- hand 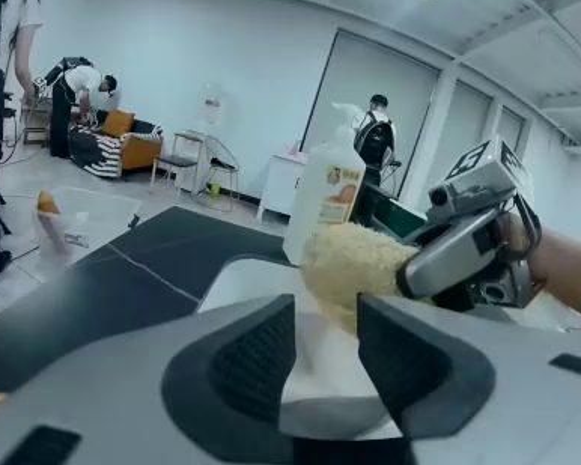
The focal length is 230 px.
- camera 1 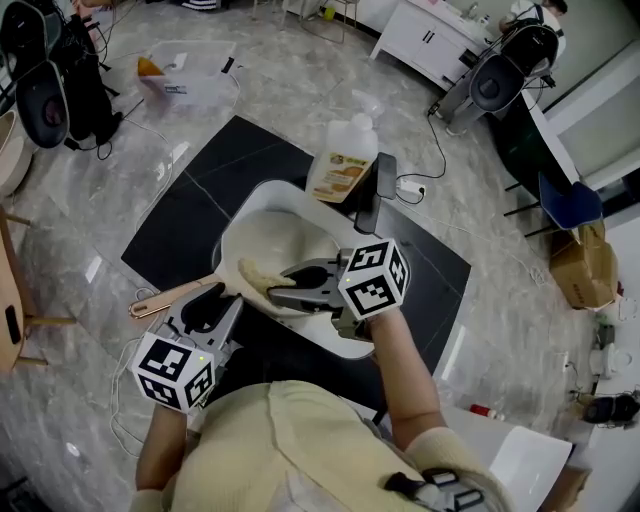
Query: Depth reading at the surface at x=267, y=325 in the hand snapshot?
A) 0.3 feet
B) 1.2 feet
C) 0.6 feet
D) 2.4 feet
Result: A)
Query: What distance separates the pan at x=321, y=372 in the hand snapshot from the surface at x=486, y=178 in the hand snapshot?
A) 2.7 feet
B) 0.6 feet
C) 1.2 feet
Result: C)
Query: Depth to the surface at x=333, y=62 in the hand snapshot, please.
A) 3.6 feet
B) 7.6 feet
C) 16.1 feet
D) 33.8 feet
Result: B)
